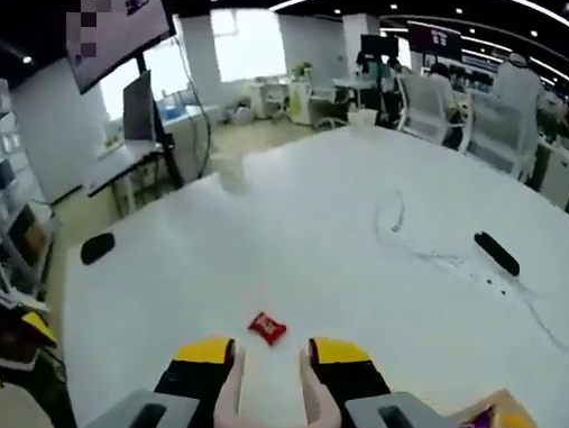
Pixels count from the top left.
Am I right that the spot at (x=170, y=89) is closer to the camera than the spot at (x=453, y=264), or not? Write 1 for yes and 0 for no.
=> 0
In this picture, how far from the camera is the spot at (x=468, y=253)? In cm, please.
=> 31.9 cm or so.
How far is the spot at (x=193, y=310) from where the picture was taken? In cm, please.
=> Estimated at 29.4 cm.
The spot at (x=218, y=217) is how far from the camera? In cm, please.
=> Looks like 47.6 cm.
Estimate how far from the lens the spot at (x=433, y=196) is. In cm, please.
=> The camera is 47.0 cm from the spot at (x=433, y=196).
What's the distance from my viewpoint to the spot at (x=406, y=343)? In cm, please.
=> 22.4 cm, roughly.
